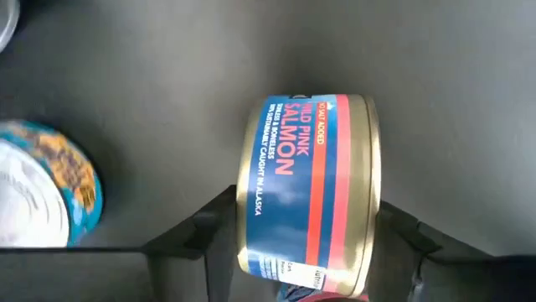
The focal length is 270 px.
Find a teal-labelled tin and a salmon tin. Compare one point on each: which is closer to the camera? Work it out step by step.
Teal-labelled tin: at (42, 184), depth: about 13.8 cm
Salmon tin: at (306, 193), depth: about 8.1 cm
Depths: 8.1 < 13.8
Answer: salmon tin
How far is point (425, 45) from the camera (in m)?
0.14
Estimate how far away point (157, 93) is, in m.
0.15
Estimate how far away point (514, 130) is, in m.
0.15
